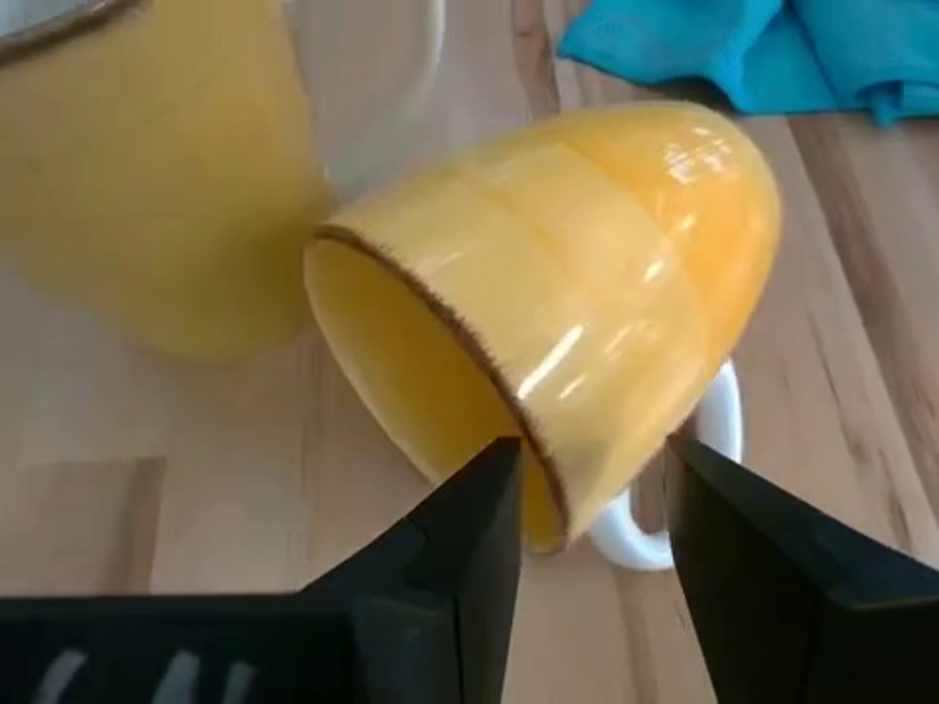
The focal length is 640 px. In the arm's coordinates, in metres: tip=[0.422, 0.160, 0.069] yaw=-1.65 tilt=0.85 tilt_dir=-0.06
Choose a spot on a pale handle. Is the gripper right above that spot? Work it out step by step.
Pale handle: pixel (634, 548)
Spot straight below the gripper: (601, 465)
Offset right in the image ~ 0.013 m
Offset up in the image ~ -0.003 m
Image right, in the arm's axes = (cos(yaw), sin(yaw)) = (cos(-1.65), sin(-1.65)) = (-0.079, -0.997)
Image up, in the arm's axes = (-sin(yaw), cos(yaw)) = (0.997, -0.079)
Move = offset right * image right + offset up * image up = 0.013 * (-0.079, -0.997) + (-0.003) * (0.997, -0.079) = (-0.004, -0.013) m
New position = tip + move = (0.422, 0.160) + (-0.004, -0.013) = (0.418, 0.147) m
Length of the move = sqrt((-0.004)**2 + (-0.013)**2) = 0.014 m
Lined up (within 0.02 m)? 0.014 < 0.02, so yes
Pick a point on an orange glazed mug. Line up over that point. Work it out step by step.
Orange glazed mug: pixel (535, 284)
Spot straight below the gripper: (601, 465)
Offset right in the image ~ -0.011 m
Offset up in the image ~ 0.027 m
Image right, in the arm's axes = (cos(yaw), sin(yaw)) = (cos(-1.65), sin(-1.65)) = (-0.079, -0.997)
Image up, in the arm's axes = (-sin(yaw), cos(yaw)) = (0.997, -0.079)
Move = offset right * image right + offset up * image up = -0.011 * (-0.079, -0.997) + 0.027 * (0.997, -0.079) = (0.028, 0.009) m
New position = tip + move = (0.422, 0.160) + (0.028, 0.009) = (0.450, 0.169) m
Length of the move = sqrt(0.028**2 + 0.009**2) = 0.029 m
Lined up to begin with (within 0.02 m)? 0.029 >= 0.02, so no
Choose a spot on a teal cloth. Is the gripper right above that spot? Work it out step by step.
Teal cloth: pixel (891, 57)
Spot straight below the gripper: (601, 465)
Offset right in the image ~ 0.123 m
Offset up in the image ~ 0.179 m
Image right, in the arm's axes = (cos(yaw), sin(yaw)) = (cos(-1.65), sin(-1.65)) = (-0.079, -0.997)
Image up, in the arm's axes = (-sin(yaw), cos(yaw)) = (0.997, -0.079)
Move = offset right * image right + offset up * image up = 0.123 * (-0.079, -0.997) + 0.179 * (0.997, -0.079) = (0.169, -0.137) m
New position = tip + move = (0.422, 0.160) + (0.169, -0.137) = (0.591, 0.023) m
Length of the move = sqrt(0.169**2 + (-0.137)**2) = 0.218 m
Lined up (within 0.02 m)? 0.218 >= 0.02, so no
